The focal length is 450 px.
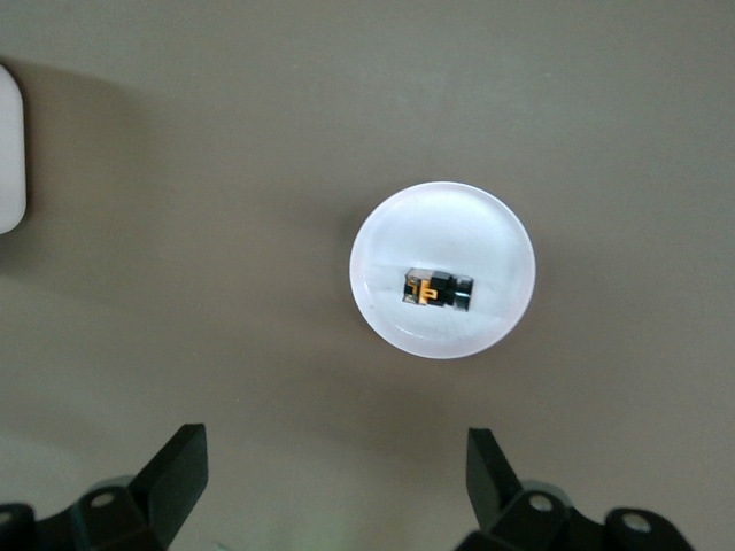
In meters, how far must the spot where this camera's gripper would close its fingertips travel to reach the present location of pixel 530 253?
0.323

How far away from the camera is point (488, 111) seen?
0.417m

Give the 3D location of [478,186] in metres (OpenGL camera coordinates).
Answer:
(0.106, 0.089, -0.436)

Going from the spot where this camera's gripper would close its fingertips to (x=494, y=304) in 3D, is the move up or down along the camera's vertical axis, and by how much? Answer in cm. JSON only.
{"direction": "up", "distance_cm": 3.2}

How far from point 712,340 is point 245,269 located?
0.490 meters

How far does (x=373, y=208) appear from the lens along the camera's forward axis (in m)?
0.459

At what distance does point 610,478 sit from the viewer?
0.495 m

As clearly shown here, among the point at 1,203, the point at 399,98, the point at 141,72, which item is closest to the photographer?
the point at 399,98

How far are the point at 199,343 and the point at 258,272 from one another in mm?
124

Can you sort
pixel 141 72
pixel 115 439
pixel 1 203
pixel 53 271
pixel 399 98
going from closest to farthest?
pixel 399 98, pixel 141 72, pixel 1 203, pixel 53 271, pixel 115 439

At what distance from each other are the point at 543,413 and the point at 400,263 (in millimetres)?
231

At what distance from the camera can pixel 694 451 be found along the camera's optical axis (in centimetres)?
47.1

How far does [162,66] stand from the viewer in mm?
453

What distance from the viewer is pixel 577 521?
10.3cm

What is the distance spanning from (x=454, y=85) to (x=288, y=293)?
0.274m

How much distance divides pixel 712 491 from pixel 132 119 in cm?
74.5

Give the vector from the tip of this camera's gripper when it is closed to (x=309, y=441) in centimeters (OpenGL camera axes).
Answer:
(-6.4, -14.2, -38.2)

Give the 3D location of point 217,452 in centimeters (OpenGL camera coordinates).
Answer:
(-19.8, -22.8, -57.4)

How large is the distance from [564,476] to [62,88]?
704 mm

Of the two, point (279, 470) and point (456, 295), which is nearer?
point (456, 295)

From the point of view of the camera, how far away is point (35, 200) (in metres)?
0.518

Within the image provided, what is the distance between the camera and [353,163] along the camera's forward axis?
17.69 inches

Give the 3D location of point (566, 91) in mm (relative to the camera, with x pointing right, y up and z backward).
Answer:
(179, 170, -401)

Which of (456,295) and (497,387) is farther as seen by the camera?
(497,387)

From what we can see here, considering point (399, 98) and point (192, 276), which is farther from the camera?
point (192, 276)

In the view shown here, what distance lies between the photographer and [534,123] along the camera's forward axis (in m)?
0.413

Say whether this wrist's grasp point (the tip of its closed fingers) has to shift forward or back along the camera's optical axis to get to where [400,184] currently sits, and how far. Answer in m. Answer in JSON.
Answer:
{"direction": "forward", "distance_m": 0.284}
